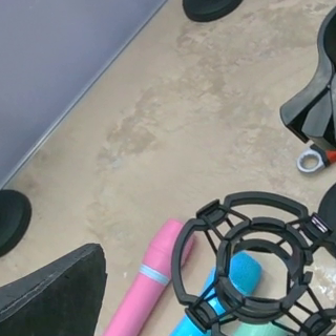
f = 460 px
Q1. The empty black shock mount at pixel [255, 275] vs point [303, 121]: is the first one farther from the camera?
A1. yes

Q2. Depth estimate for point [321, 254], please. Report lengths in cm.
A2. 46.0 cm

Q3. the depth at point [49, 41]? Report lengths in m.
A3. 0.782 m

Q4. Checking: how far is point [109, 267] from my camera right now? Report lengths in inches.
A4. 22.7 in

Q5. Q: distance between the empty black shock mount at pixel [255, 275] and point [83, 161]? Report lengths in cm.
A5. 34.5 cm

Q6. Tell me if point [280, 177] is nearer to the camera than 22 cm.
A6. no

